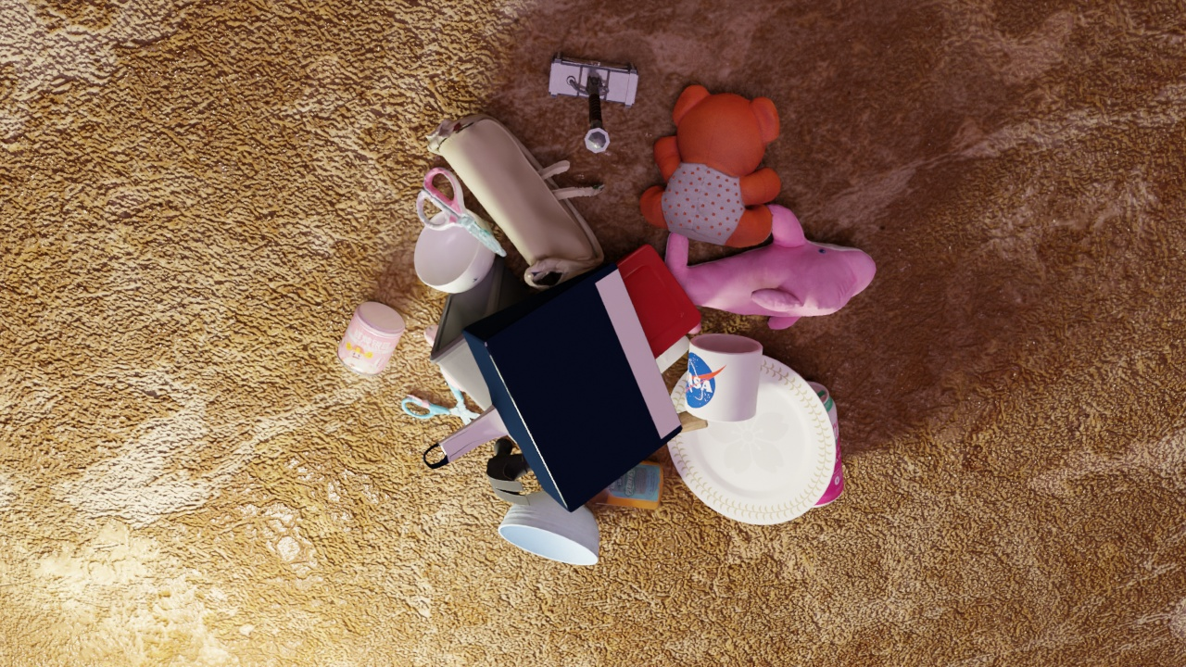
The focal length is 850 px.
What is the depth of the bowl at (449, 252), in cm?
104.7
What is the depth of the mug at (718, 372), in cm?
109.9
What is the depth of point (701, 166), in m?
0.947
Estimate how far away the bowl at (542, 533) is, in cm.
122.8
